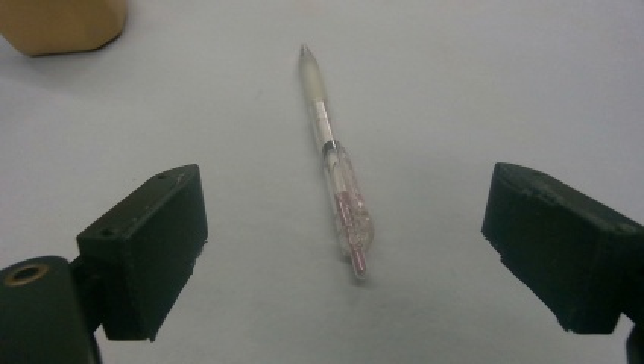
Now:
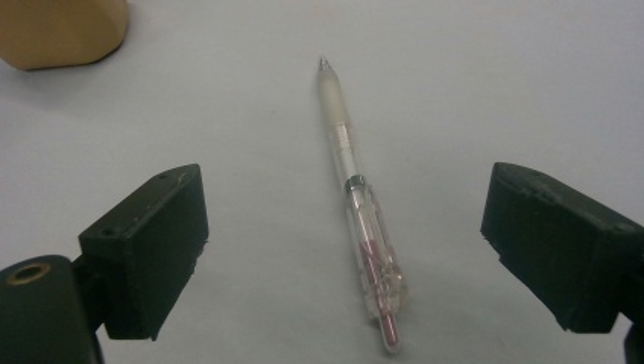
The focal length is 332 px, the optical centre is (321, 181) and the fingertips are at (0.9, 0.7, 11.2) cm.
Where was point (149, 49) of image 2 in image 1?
[146, 38]
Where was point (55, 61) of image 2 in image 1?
[59, 47]
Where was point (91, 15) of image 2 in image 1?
[95, 5]
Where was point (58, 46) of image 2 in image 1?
[63, 32]
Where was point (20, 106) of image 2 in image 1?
[27, 89]
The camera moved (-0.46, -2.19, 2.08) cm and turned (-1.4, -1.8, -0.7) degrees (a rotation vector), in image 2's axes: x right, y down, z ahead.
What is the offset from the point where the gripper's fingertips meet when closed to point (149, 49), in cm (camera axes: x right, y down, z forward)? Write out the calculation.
Same point in image 1: (146, 38)
Lens distortion: small
With the camera's turn undone = (146, 38) rotated by (1.4, 1.8, 0.7) degrees = (159, 29)
Disparity in y = 29 - 49 = -20 px
Pixels from centre = 29 - 181 = -152 px
Depth = (focal length * move down - pixels from centre * move ahead) / disparity = (332 * (-2.19) - (-152) * 2.08) / (-20) = (-727.08 - (-316.16)) / (-20) = -410.92 / (-20) = 20.5 cm
Right of the camera ≈ -10.7 cm
Down from the camera ≈ -8.3 cm
From the fingertips = (right, down, depth) - fingertips = (-10.7, -8.3, 20.5) - (0.9, 0.7, 11.2) = (-11.6, -9.0, 9.3) cm
Between the fingers? no
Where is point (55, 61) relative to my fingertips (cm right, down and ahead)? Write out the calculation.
Same point in image 1: (59, 47)
Lens distortion: small
With the camera's turn undone = (59, 47) rotated by (1.4, 1.8, 0.7) degrees = (75, 38)
Disparity in y = 38 - 61 = -23 px
Pixels from centre = 38 - 181 = -143 px
Depth = (focal length * move down - pixels from centre * move ahead) / disparity = (332 * (-2.19) - (-143) * 2.08) / (-23) = (-727.08 - (-297.44)) / (-23) = -429.64 / (-23) = 18.7 cm
Right of the camera ≈ -15.2 cm
Down from the camera ≈ -6.9 cm
From the fingertips = (right, down, depth) - fingertips = (-15.2, -6.9, 18.7) - (0.9, 0.7, 11.2) = (-16.1, -7.6, 7.5) cm
Between the fingers? no
